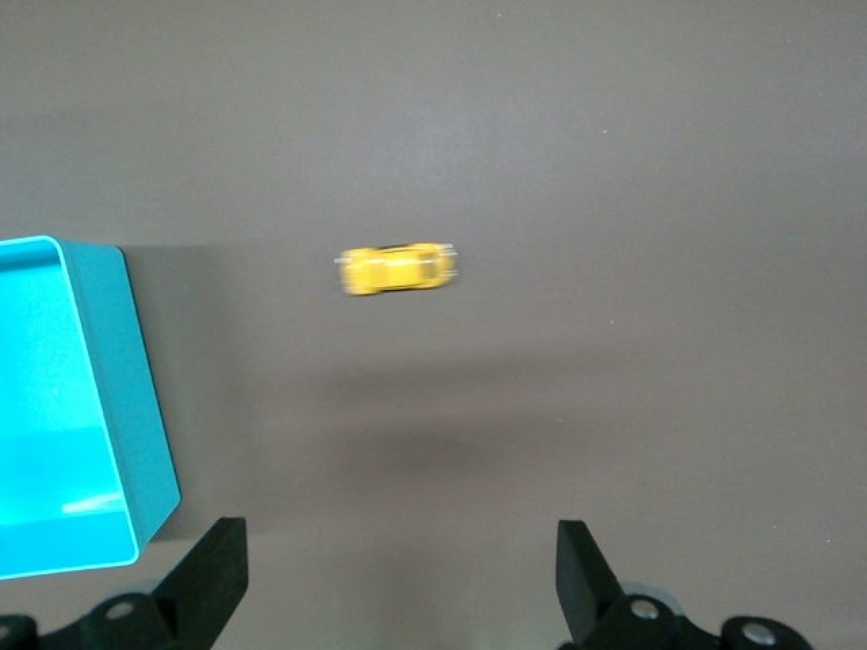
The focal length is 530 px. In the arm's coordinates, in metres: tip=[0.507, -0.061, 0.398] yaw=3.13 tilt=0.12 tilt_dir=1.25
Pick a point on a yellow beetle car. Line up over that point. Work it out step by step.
Yellow beetle car: pixel (426, 264)
Where the gripper would land: (441, 313)
Error right in the image ~ -0.016 m
Error up in the image ~ 0.052 m
Image right, in the arm's axes = (cos(yaw), sin(yaw)) = (cos(3.13), sin(3.13)) = (-1.000, 0.012)
Image up, in the arm's axes = (-sin(yaw), cos(yaw)) = (-0.012, -1.000)
Move = error right * image right + error up * image up = -0.016 * (-1.000, 0.012) + 0.052 * (-0.012, -1.000) = (0.015, -0.052) m
New position = tip + move = (0.507, -0.061) + (0.015, -0.052) = (0.522, -0.113) m
Length of the move = sqrt(0.015**2 + (-0.052)**2) = 0.054 m
Lined up before the move (within 0.02 m)? 0.054 >= 0.02, so no
